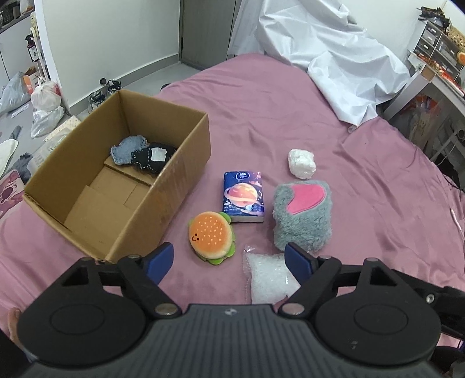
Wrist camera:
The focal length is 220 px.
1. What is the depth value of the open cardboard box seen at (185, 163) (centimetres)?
22.6 centimetres
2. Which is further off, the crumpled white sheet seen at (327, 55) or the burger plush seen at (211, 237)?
the crumpled white sheet
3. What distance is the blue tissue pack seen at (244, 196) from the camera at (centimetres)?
26.9 centimetres
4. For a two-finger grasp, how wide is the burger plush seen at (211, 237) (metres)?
0.051 metres
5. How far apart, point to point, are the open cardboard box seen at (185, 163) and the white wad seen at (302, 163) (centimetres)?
16.9 centimetres
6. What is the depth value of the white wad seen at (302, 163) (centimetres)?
30.0 centimetres
